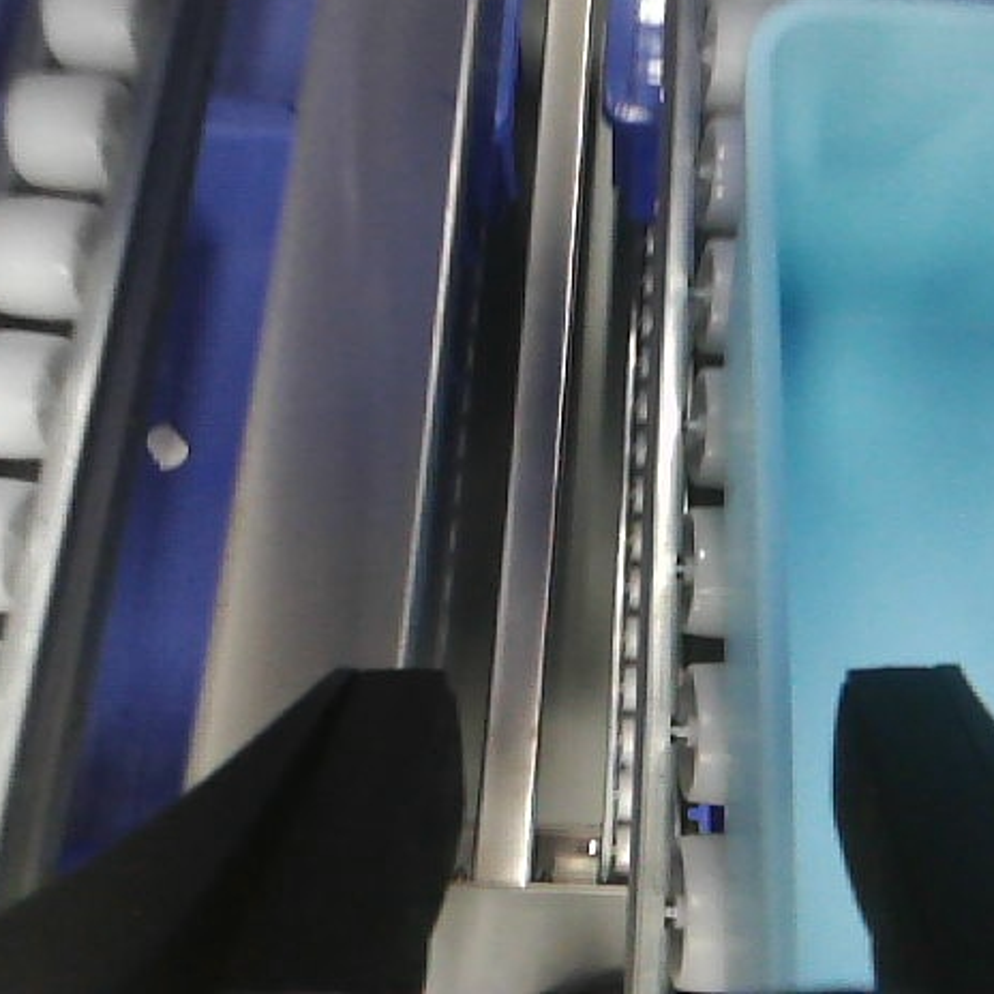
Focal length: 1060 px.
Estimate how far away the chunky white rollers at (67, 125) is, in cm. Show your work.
True size ≈ 3.0 cm
Edges: (67, 73), (67, 191)
Apparent size = 191 - 73 = 118 px
Distance = focal length · true size / apparent size = 1060 · 3.0 / 118 = 26.9 cm
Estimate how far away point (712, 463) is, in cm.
24.6
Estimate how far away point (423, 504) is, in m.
0.216
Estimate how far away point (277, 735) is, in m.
0.096
